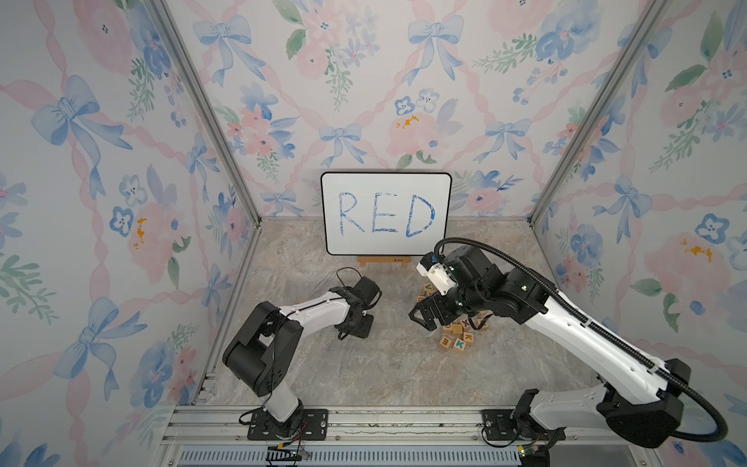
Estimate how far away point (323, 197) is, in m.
0.953
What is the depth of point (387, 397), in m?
0.807
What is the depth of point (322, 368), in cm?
85.3
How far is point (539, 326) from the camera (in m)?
0.455
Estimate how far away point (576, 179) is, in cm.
101.3
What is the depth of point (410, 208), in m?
0.969
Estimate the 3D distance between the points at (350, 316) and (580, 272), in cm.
82.4
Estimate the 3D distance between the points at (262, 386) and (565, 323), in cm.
47.1
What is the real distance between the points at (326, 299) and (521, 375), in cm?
63.0
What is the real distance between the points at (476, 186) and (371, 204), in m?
0.463
